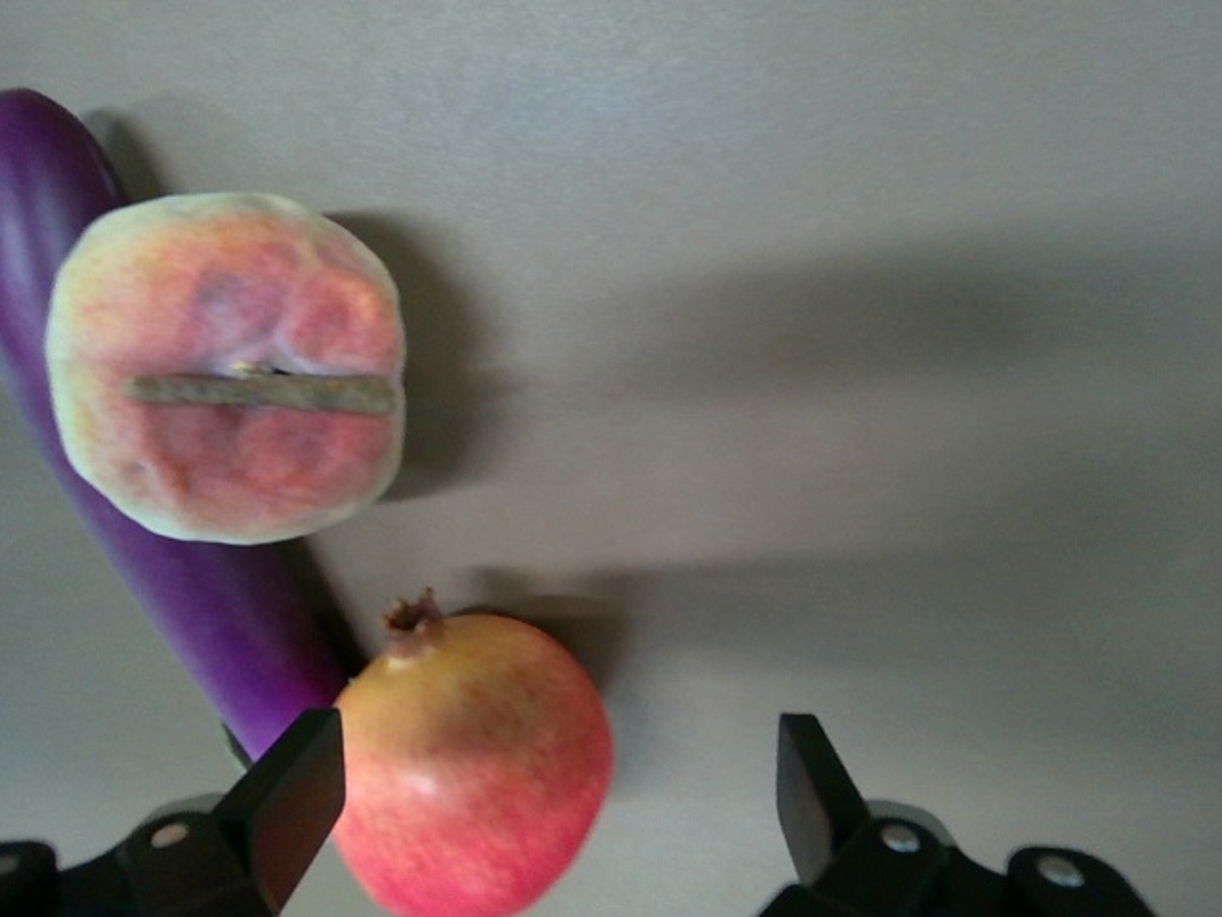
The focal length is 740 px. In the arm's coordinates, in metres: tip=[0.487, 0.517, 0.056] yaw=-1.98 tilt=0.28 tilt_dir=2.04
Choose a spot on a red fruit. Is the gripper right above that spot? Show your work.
Red fruit: at (478, 734)
Going straight down, the gripper lands at: (612, 601)
Error right in the image ≈ -0.022 m
Error up in the image ≈ -0.006 m
Image right, in the arm's axes = (cos(yaw), sin(yaw)) = (cos(-1.98), sin(-1.98)) = (-0.398, -0.917)
Image up, in the arm's axes = (-sin(yaw), cos(yaw)) = (0.917, -0.398)
Move = error right × image right + error up × image up = -0.022 × (-0.398, -0.917) + (-0.006) × (0.917, -0.398) = (0.003, 0.023) m
Target = tip + move = (0.487, 0.517) + (0.003, 0.023) = (0.490, 0.540) m
Distance to move = √(0.003² + 0.023²) = 0.023 m
Lined up (within 0.02 m)? 0.023 ≥ 0.02, so no
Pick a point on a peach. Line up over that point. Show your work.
Peach: at (226, 348)
Going straight down, the gripper lands at: (612, 601)
Error right in the image ≈ -0.064 m
Error up in the image ≈ 0.085 m
Image right, in the arm's axes = (cos(yaw), sin(yaw)) = (cos(-1.98), sin(-1.98)) = (-0.398, -0.917)
Image up, in the arm's axes = (-sin(yaw), cos(yaw)) = (0.917, -0.398)
Move = error right × image right + error up × image up = -0.064 × (-0.398, -0.917) + 0.085 × (0.917, -0.398) = (0.103, 0.025) m
Target = tip + move = (0.487, 0.517) + (0.103, 0.025) = (0.590, 0.542) m
Distance to move = √(0.103² + 0.025²) = 0.106 m
Lined up before the move (within 0.02 m)? 0.106 ≥ 0.02, so no
